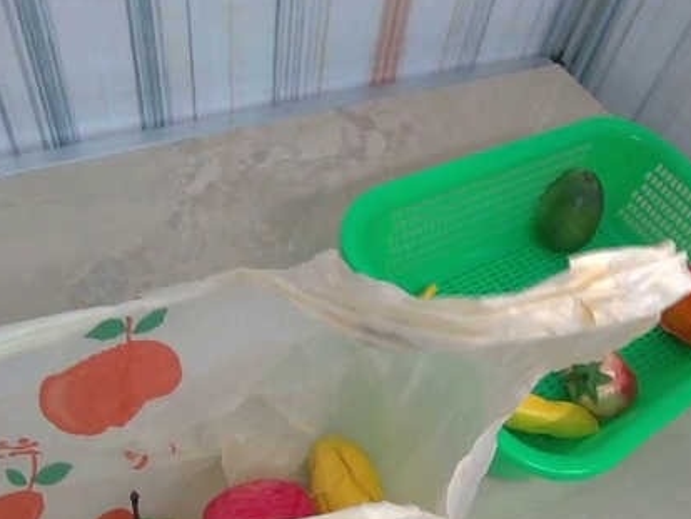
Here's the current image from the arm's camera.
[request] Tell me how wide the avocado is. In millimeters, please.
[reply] Around 61 mm
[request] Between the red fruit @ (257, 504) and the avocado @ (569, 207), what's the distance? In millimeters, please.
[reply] Around 385 mm
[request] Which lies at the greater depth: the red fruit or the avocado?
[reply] The avocado
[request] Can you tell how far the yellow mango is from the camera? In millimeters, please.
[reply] Around 422 mm
